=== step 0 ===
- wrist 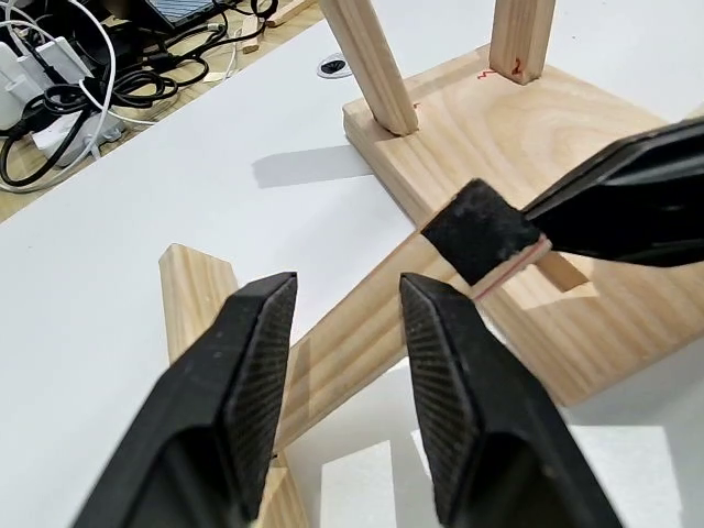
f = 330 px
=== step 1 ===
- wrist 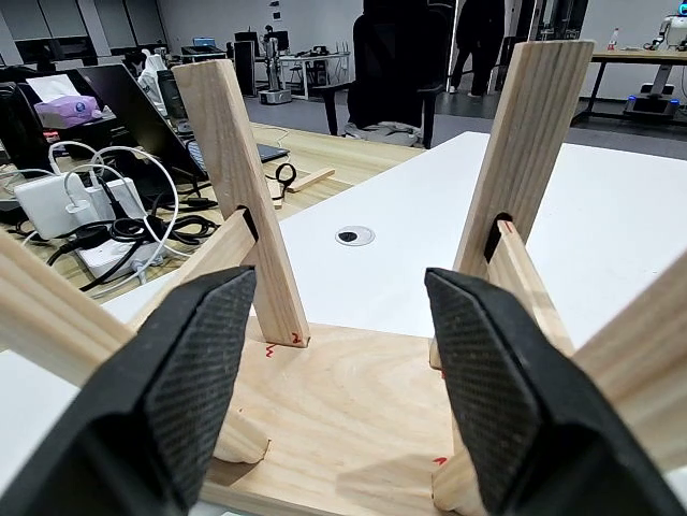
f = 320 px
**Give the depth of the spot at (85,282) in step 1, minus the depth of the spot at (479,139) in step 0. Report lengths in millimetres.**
212 mm

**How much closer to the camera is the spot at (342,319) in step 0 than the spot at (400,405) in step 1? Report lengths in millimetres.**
90 mm

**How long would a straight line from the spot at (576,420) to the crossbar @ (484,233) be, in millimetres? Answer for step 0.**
95 mm

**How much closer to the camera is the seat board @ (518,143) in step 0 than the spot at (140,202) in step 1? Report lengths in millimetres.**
287 mm

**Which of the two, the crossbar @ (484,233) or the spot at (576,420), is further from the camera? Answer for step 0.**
the spot at (576,420)

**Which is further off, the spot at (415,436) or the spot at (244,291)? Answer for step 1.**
the spot at (415,436)

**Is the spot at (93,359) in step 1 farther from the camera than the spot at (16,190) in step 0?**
no

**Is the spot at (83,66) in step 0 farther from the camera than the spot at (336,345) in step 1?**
yes

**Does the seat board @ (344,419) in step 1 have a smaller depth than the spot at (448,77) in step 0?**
yes

